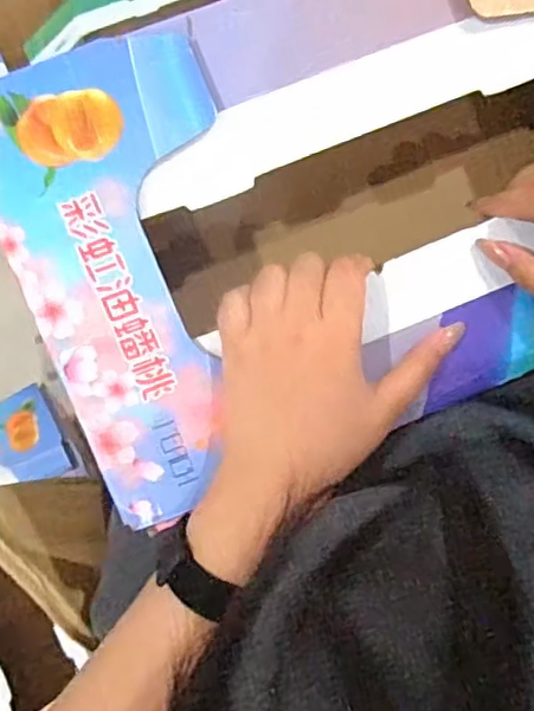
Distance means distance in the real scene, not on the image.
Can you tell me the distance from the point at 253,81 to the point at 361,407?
0.604ft

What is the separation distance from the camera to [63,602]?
0.499 meters

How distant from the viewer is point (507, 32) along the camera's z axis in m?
0.350

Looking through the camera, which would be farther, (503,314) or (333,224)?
(333,224)

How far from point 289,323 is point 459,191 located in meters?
0.182

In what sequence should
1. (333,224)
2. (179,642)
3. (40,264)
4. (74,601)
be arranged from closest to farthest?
1. (179,642)
2. (40,264)
3. (333,224)
4. (74,601)

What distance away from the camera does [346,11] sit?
1.147 ft

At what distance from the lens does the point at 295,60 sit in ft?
1.170

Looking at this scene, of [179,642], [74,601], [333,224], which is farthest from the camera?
[74,601]

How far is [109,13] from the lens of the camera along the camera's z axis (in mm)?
1094

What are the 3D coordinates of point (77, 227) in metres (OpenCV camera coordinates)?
(-0.098, -0.068, 0.359)

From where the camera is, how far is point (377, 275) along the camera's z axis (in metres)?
0.371

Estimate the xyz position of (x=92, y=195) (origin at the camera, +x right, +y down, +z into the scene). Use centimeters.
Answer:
(-8.9, -8.4, 35.5)

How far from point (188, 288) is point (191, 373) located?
9.6 centimetres

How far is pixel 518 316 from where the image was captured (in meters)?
0.377

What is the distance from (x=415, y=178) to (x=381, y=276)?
0.110 m

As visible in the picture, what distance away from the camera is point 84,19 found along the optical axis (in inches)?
43.41

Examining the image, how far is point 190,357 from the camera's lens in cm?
37.2

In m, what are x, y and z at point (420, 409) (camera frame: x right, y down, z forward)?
(0.089, 0.030, 0.385)

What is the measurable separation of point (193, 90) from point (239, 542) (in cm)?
22.7

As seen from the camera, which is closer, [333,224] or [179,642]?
[179,642]

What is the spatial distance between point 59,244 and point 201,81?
113 millimetres

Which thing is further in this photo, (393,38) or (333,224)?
(333,224)
